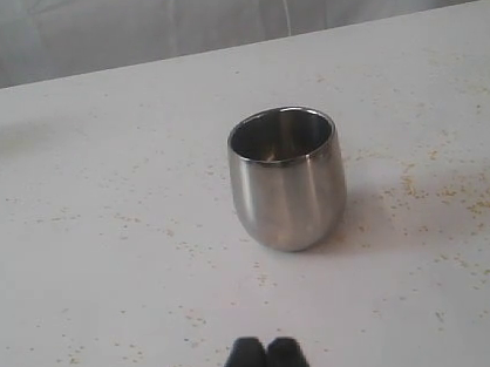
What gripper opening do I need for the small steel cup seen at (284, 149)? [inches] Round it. Looks like 3 inches.
